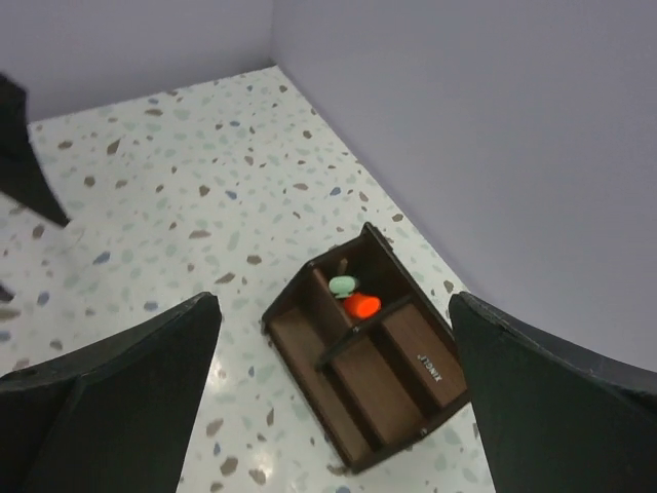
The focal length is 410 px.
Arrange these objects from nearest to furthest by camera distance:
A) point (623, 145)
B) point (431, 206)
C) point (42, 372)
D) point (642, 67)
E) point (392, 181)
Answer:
point (42, 372)
point (642, 67)
point (623, 145)
point (431, 206)
point (392, 181)

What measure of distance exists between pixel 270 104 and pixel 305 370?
0.467 m

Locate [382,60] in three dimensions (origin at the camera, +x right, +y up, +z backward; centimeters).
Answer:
(6.2, 26.3, -54.8)

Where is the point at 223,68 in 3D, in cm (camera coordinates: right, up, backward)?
(-20.4, 33.2, -72.2)

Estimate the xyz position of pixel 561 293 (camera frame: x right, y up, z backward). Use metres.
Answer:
(0.264, -0.048, -0.472)

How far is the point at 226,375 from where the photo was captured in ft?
1.467

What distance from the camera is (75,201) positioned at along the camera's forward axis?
0.518 metres

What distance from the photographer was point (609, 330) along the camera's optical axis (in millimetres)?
442

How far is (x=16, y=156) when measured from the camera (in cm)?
28.6

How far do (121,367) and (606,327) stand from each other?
1.641ft

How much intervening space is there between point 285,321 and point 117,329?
18.9cm

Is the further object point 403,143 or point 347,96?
point 347,96

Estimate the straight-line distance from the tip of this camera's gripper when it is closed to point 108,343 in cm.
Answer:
7.6

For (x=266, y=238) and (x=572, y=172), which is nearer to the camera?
(x=572, y=172)

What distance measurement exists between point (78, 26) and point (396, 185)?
0.492 metres

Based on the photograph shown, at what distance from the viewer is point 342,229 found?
1.917 ft

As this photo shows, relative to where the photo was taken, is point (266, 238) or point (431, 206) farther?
point (431, 206)

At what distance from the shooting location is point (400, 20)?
0.497 meters

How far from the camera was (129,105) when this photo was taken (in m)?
0.622

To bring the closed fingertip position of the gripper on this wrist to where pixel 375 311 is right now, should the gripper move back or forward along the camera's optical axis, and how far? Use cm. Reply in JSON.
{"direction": "forward", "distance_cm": 22.7}

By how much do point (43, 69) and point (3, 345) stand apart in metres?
0.379

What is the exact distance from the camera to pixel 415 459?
443 millimetres

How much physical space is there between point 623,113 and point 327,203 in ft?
1.212

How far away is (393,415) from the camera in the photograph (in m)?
0.377

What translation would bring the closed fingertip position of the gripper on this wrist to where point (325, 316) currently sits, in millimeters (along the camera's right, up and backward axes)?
(-9, -47, -259)

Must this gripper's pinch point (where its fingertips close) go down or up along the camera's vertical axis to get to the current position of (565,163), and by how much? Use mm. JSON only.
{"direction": "up", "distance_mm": 108}

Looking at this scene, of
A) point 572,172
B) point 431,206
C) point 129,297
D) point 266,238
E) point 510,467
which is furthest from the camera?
point 431,206
